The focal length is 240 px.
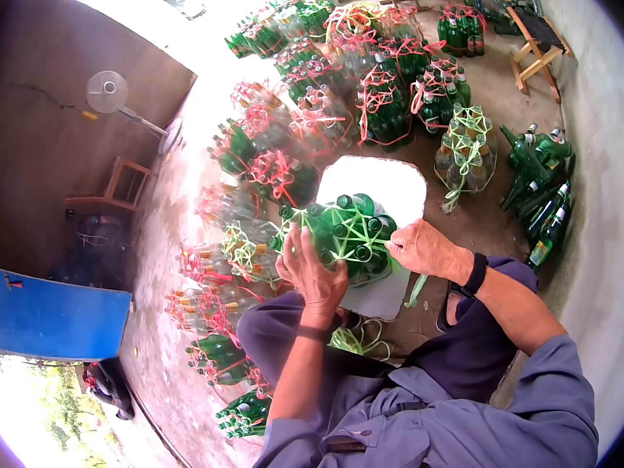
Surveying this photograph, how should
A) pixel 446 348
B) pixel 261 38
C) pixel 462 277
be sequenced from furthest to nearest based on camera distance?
pixel 261 38, pixel 446 348, pixel 462 277

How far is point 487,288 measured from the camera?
263 millimetres

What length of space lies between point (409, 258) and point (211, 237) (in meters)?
1.234

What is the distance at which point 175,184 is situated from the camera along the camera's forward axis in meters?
1.681

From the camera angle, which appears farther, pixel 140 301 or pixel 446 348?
pixel 140 301

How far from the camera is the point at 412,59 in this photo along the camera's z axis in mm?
754

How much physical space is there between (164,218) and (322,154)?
1.439m

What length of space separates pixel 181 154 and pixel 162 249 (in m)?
0.805

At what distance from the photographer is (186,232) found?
1.474 meters

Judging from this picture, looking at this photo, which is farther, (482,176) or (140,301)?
(140,301)

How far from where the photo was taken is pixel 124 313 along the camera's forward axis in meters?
1.656

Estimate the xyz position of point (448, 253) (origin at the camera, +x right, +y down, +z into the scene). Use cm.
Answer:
(19.7, 2.8, 30.9)

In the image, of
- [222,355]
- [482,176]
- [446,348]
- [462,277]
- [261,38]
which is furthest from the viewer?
[261,38]

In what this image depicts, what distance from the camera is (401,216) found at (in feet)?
2.074

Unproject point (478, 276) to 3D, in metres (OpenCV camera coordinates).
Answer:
(0.230, 0.059, 0.272)

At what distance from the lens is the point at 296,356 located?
386 millimetres

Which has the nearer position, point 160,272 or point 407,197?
point 407,197

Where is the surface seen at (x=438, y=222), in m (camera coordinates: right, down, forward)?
(0.457, -0.043, 0.787)

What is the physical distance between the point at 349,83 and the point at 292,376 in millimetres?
1221

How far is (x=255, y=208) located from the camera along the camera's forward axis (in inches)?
42.32

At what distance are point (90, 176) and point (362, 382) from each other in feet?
8.242

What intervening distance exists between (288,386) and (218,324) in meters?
0.561

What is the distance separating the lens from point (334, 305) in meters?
0.419
